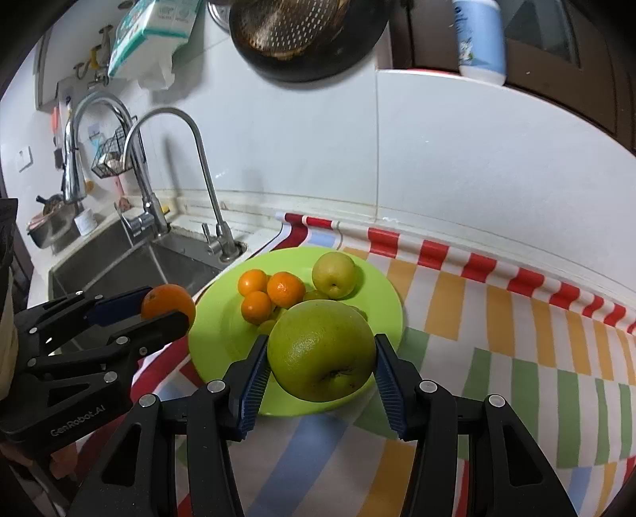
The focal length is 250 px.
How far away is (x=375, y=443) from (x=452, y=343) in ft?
0.409

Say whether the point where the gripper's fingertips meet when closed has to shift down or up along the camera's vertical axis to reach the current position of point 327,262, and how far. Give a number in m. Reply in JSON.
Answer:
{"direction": "up", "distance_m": 0.048}

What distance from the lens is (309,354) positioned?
9.0 centimetres

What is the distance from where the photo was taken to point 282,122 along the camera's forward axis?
0.304 metres

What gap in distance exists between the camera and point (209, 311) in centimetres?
25.0

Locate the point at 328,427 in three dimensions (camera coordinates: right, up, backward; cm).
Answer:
(0.6, -11.9, -16.4)

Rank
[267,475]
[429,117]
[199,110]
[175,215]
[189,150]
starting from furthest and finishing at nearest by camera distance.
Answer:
[175,215]
[189,150]
[199,110]
[429,117]
[267,475]

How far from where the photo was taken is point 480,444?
4.9 centimetres

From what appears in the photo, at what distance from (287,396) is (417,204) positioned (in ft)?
0.871

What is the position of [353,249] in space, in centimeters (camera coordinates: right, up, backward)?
(4.6, 3.4, -35.0)

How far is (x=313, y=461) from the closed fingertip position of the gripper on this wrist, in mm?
103

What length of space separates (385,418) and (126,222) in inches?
23.43

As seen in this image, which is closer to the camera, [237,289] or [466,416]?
[466,416]

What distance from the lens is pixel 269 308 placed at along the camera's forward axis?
0.794 ft

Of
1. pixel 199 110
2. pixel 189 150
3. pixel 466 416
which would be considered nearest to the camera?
pixel 466 416

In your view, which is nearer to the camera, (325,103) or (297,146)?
(325,103)

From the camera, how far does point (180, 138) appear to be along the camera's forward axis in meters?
0.417

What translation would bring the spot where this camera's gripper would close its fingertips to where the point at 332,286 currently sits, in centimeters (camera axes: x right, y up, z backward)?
(1.0, 2.4, -12.1)

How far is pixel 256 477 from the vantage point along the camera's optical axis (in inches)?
5.13

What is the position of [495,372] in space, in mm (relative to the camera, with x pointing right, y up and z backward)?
(166, -95, -178)

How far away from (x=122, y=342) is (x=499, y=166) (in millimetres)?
359

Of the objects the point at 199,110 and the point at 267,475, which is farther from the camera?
the point at 199,110

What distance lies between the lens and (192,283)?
1.151 ft

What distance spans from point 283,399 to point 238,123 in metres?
0.399

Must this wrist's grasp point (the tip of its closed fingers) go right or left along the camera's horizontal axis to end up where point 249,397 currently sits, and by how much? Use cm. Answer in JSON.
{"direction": "left", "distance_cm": 2.5}

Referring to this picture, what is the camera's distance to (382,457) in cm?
14.0

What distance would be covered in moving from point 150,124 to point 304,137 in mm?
487
